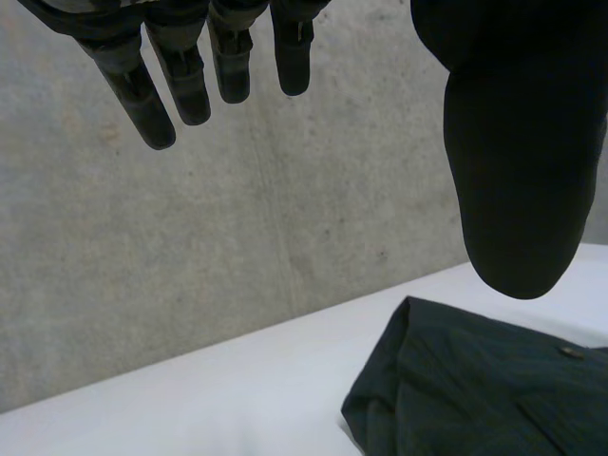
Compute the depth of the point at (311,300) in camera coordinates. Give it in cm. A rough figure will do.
Roughly 76 centimeters
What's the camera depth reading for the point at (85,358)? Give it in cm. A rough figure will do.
Roughly 63 centimeters
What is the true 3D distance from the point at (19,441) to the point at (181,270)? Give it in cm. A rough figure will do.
Roughly 32 centimeters
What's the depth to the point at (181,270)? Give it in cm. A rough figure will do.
Roughly 67 centimeters
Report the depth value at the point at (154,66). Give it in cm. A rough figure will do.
Roughly 64 centimeters
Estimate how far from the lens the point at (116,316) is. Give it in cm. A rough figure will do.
Roughly 64 centimeters
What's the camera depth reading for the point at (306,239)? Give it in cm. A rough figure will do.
Roughly 75 centimeters
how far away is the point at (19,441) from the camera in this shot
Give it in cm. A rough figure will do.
Roughly 50 centimeters
